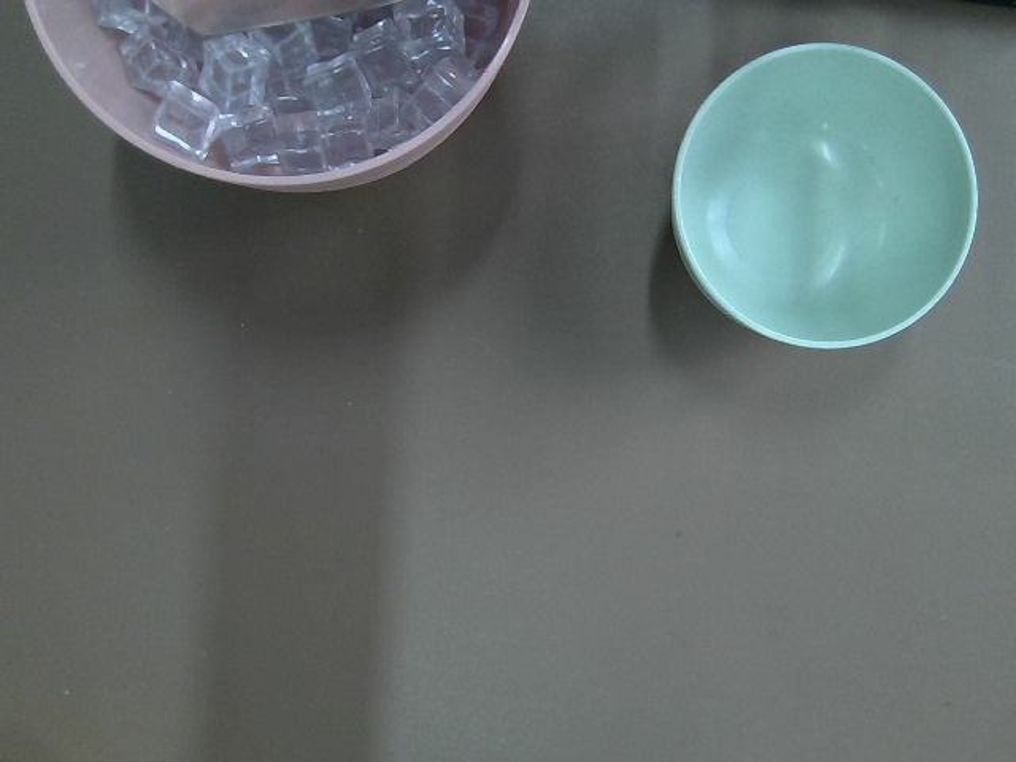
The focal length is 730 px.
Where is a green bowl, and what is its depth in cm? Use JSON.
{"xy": [827, 181], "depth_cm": 36.9}
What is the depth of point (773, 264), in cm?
37.1
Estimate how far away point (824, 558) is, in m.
0.38
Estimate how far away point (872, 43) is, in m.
0.38
